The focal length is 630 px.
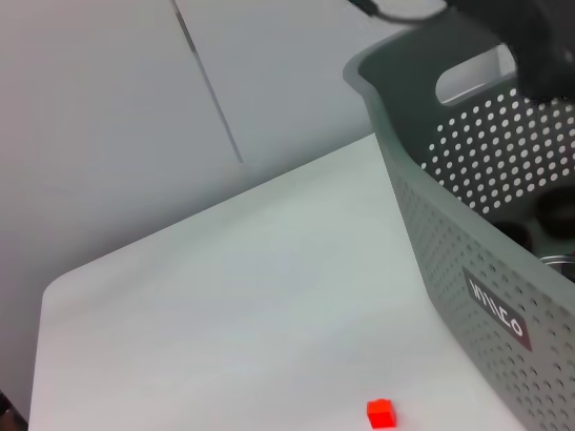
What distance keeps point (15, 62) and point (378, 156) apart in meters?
0.394

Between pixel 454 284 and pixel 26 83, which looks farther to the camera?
pixel 26 83

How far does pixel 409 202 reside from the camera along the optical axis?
38.3cm

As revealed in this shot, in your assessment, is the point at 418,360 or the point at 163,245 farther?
the point at 163,245

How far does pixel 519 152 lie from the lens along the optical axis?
483 mm

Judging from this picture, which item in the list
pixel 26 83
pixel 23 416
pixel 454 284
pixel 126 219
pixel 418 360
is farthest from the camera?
pixel 23 416

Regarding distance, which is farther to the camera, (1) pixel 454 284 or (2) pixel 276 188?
(2) pixel 276 188

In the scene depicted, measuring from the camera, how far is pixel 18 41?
2.134 ft

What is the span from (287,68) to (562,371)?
0.530 metres

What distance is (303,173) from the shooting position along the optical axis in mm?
743

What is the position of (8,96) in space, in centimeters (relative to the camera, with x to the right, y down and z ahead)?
(-28.9, -12.4, 67.2)

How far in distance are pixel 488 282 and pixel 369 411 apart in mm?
143

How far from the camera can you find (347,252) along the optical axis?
1.901 feet

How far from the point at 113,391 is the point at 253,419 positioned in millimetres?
147

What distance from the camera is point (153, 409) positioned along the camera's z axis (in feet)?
1.634

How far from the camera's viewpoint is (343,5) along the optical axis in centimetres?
71.4

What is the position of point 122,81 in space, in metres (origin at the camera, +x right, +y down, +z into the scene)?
(-0.178, -0.145, 0.694)

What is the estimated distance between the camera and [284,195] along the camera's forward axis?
0.715 metres

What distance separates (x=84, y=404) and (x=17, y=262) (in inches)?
11.33

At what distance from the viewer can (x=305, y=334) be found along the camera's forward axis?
50.8 centimetres

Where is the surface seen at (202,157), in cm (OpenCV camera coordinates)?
(-10.1, -6.9, 75.6)

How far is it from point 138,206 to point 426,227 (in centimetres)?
47.1

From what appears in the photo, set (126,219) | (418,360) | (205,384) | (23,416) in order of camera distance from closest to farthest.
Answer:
(418,360) < (205,384) < (126,219) < (23,416)
